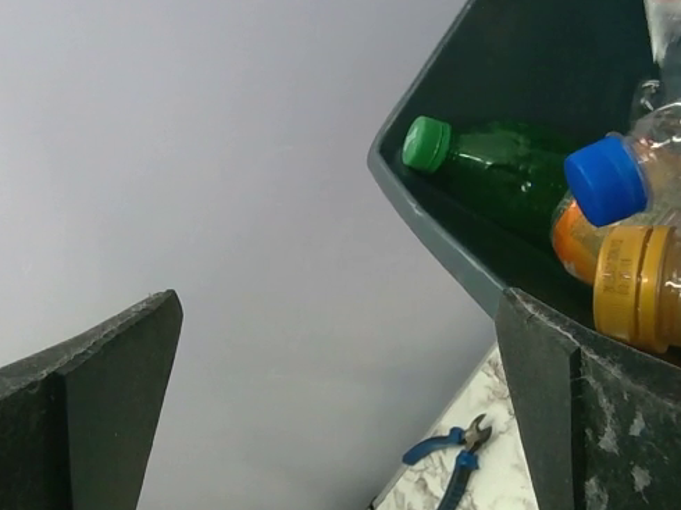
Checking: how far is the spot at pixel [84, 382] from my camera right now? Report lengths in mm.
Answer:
About 101mm.
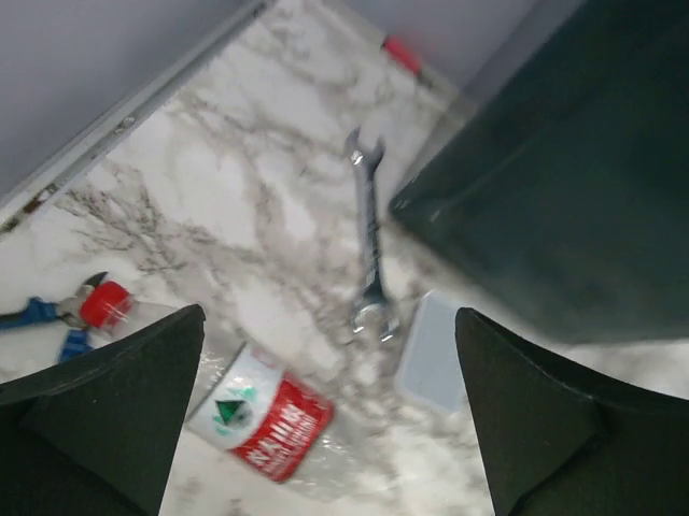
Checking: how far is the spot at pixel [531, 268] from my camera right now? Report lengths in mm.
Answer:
About 353mm.
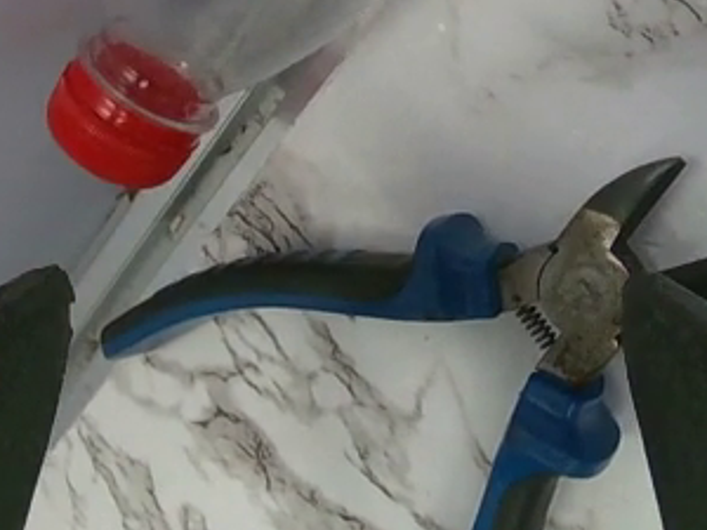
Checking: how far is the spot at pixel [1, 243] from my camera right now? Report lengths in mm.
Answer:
About 254mm.
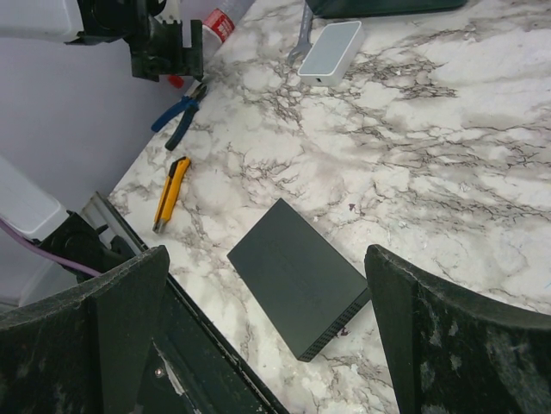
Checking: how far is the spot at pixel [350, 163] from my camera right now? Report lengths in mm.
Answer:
About 412mm.
